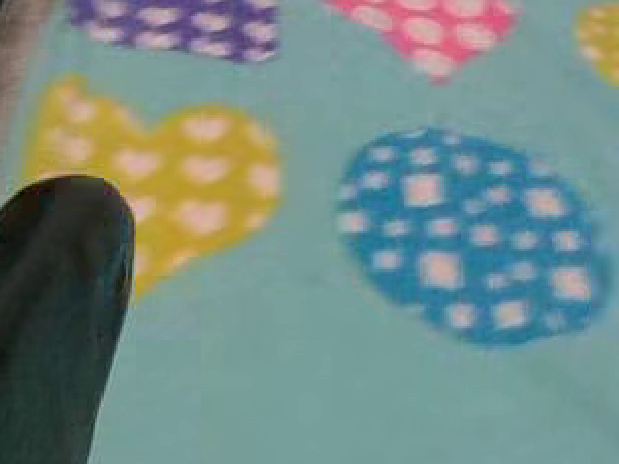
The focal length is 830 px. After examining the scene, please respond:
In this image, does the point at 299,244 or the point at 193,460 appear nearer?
the point at 193,460

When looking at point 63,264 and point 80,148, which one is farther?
point 80,148

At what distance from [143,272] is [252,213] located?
5.7cm

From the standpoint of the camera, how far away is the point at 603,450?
0.31 meters

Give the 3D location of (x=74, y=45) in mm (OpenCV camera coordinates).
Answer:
(-113, -91, 398)

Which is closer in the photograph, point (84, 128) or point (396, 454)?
point (396, 454)

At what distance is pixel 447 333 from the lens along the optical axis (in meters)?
0.33

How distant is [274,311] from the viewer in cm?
32.0

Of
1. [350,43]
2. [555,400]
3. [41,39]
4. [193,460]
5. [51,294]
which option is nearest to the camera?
[51,294]

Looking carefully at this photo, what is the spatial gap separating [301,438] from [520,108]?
0.25m

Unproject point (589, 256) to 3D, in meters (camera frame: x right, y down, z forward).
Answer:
(0.130, 0.011, 0.380)

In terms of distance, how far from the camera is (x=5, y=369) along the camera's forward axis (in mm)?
66

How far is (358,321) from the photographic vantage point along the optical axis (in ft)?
1.07

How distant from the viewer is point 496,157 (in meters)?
0.42

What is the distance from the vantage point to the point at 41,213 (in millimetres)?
88

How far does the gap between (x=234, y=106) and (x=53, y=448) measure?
1.086 ft

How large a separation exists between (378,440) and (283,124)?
16.8 cm

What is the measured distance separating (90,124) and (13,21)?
111 millimetres

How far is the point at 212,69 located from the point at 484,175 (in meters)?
0.15

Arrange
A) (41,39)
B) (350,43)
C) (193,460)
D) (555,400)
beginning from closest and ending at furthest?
1. (193,460)
2. (555,400)
3. (41,39)
4. (350,43)

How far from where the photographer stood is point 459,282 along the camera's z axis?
35.1 centimetres

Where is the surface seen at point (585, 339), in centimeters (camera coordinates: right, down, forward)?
(11.5, 4.4, 34.3)

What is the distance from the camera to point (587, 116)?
0.46 meters
